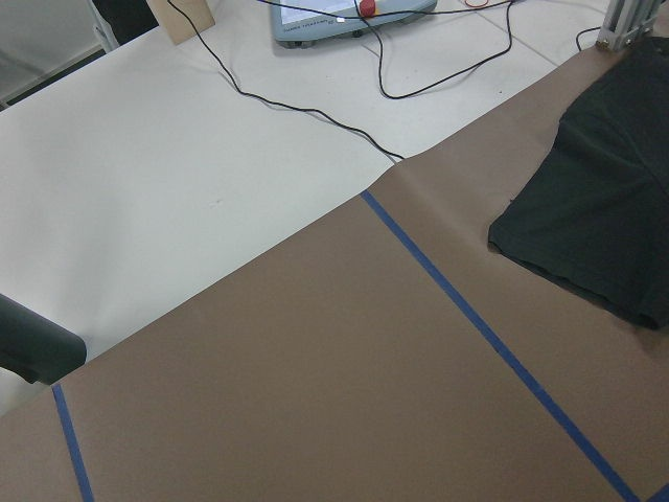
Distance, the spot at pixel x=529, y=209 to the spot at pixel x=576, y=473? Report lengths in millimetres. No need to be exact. 262 millimeters
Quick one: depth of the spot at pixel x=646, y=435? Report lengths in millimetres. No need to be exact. 405 millimeters
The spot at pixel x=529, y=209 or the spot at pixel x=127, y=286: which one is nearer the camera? The spot at pixel x=529, y=209
